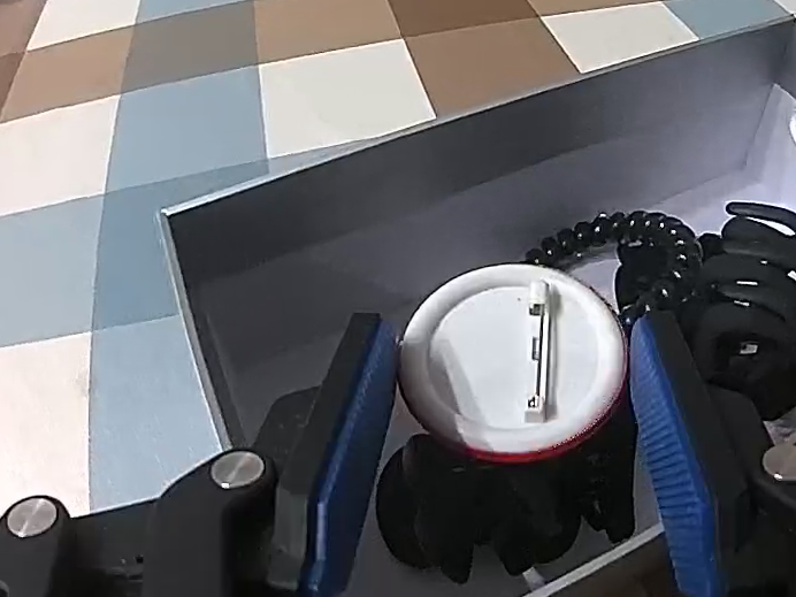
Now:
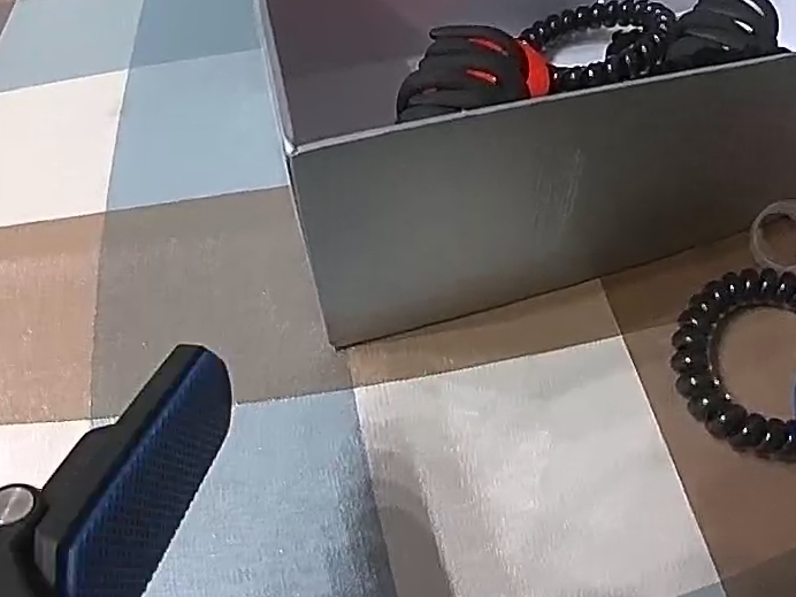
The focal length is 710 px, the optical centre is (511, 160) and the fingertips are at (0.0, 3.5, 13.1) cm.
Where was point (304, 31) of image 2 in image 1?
[251, 324]
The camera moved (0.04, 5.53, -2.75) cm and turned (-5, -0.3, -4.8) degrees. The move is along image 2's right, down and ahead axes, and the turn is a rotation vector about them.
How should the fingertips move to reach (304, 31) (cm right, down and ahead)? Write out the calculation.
Match in image 1: (251, 324)
Lens distortion: noticeable, but triangulation still works here
With the camera's turn undone = (251, 324) rotated by (5, 0.3, 4.8) degrees = (249, 238)
Shift in y = 238 - 31 = 207 px
Pixels from centre = 238 - 160 = 78 px
Depth = (focal length * move down - pixels from centre * move ahead) / shift = (710 * 5.53 - 78 * (-2.75)) / 207 = (3926.3 - (-214.5)) / 207 = 4140.8 / 207 = 20.0 cm
Right of the camera: about -6.1 cm
Down from the camera: about -3.8 cm
Offset = (right, down, depth) - fingertips = (-6.1, -3.8, 20.0) - (0.0, 3.5, 13.1) = (-6.1, -7.3, 6.9) cm
Between the fingers? no
